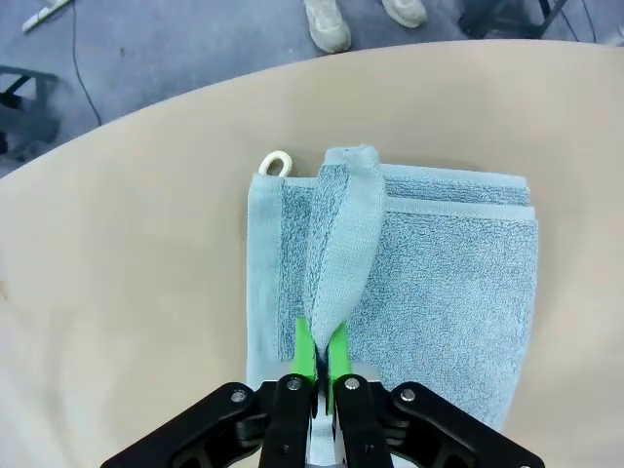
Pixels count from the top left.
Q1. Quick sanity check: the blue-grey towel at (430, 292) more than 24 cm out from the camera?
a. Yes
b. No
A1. b.

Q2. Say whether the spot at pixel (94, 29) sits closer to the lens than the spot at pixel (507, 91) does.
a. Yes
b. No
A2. b.

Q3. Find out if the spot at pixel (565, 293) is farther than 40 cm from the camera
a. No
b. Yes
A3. a.

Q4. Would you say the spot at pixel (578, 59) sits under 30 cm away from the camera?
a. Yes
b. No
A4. a.

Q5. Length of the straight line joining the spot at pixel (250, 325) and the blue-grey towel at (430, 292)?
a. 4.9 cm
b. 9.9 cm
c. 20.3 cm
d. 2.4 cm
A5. b.

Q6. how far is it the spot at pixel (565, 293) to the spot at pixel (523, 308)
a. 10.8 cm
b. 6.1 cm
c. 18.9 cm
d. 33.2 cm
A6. b.

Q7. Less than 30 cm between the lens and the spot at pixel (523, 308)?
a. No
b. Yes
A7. b.

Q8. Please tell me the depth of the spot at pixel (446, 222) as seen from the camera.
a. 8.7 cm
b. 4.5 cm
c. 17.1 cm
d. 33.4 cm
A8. c.

